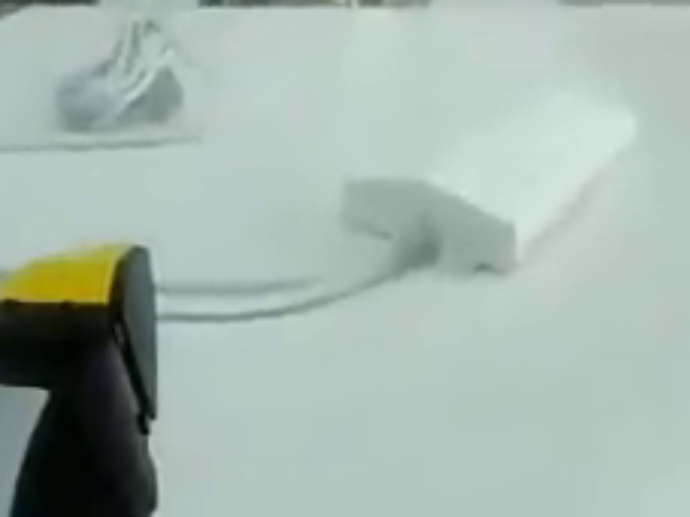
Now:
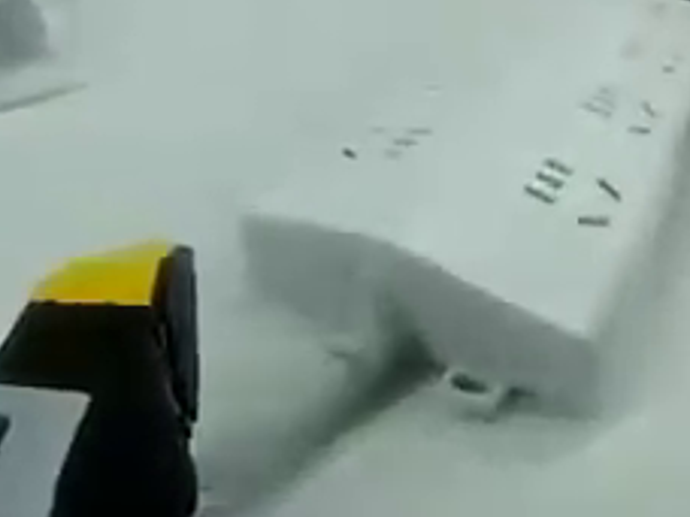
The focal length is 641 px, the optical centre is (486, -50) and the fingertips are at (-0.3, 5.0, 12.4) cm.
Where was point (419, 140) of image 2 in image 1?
[471, 177]
